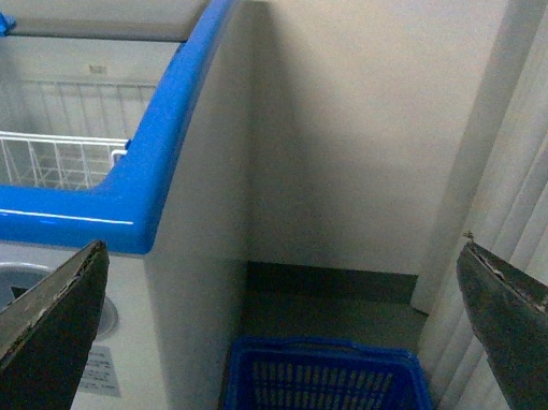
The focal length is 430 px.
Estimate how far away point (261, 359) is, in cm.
76.2
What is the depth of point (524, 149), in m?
0.555
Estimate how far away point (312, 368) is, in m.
0.764
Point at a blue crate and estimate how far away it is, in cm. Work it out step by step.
Location: (298, 376)
Opposite edges: (229, 375), (422, 375)
Size in pixels = 422 - 229 = 193 px
True size ≈ 31.9 cm
Distance from the camera = focal length · true size / size in pixels = 430 · 31.9 / 193 = 71.1 cm
